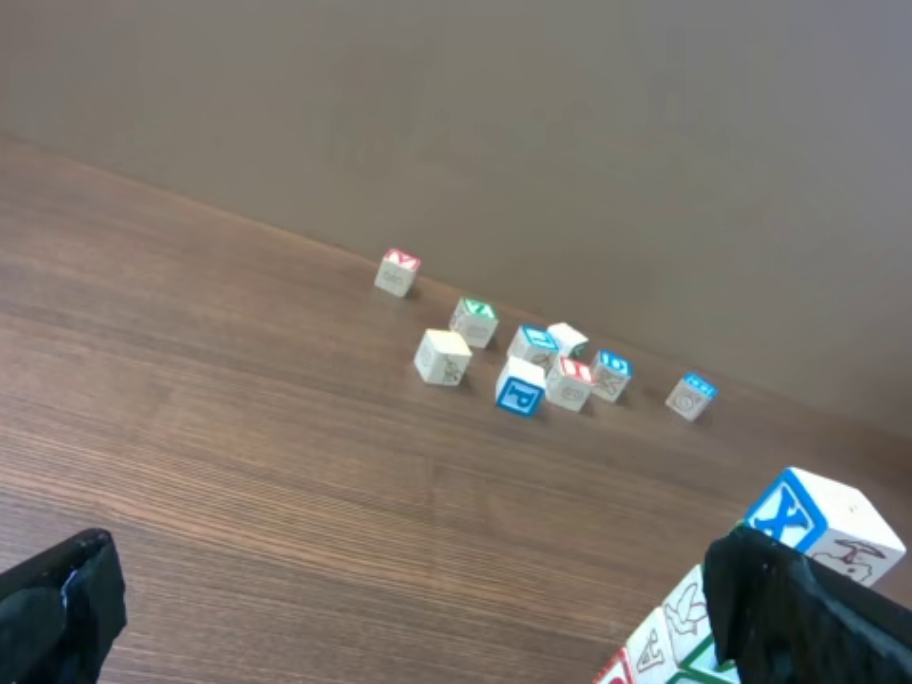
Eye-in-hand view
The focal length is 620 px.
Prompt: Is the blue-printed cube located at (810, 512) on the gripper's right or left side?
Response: right

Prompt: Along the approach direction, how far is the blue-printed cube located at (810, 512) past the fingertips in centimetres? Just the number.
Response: 9.2

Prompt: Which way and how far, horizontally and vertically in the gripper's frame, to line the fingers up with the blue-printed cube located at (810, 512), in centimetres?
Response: 13.1 right, then 7.2 down

